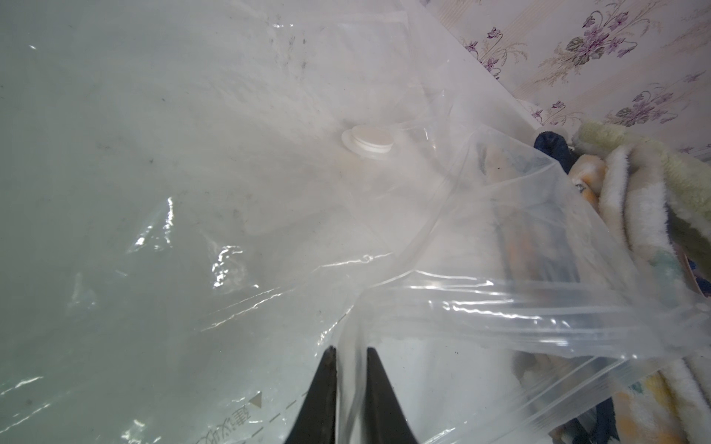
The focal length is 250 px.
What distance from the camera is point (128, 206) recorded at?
142mm

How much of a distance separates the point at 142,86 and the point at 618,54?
27.92 inches

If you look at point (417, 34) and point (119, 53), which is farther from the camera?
point (417, 34)

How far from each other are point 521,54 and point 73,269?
0.66 m

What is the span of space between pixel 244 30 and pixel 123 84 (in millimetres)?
104

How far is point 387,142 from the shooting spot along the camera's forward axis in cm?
25.9

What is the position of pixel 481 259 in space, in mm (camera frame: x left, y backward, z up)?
(-137, -263, -40)

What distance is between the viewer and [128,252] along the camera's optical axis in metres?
0.14

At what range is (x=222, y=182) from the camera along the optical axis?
171 millimetres

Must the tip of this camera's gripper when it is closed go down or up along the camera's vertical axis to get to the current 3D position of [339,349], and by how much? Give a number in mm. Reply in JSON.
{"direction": "down", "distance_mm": 39}

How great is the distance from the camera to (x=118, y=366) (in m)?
0.12

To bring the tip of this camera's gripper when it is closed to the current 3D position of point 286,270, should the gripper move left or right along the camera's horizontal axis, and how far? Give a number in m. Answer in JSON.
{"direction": "left", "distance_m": 0.047}

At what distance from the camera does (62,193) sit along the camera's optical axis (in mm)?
130

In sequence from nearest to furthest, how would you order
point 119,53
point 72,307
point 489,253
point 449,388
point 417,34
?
point 72,307 → point 119,53 → point 449,388 → point 489,253 → point 417,34

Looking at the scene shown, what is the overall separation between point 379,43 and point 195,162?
253 millimetres

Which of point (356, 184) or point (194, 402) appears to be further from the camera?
point (356, 184)

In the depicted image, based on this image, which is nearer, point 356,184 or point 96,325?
point 96,325

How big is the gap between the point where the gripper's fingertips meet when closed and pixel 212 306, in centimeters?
10.0

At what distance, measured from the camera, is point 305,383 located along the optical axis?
16.5 centimetres

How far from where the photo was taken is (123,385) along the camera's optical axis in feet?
0.40

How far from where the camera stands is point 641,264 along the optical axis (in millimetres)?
243

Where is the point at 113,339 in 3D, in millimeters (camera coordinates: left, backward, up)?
(121, -125, -57)

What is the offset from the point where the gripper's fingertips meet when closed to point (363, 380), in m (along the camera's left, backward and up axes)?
(-0.004, -0.007, -0.012)

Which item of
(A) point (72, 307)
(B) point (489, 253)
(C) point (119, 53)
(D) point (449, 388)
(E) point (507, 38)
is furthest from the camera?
(E) point (507, 38)

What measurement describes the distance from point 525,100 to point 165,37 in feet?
2.10

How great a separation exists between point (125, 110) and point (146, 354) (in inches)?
5.38

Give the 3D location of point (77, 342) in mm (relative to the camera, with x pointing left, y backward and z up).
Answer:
(132, -119, -56)
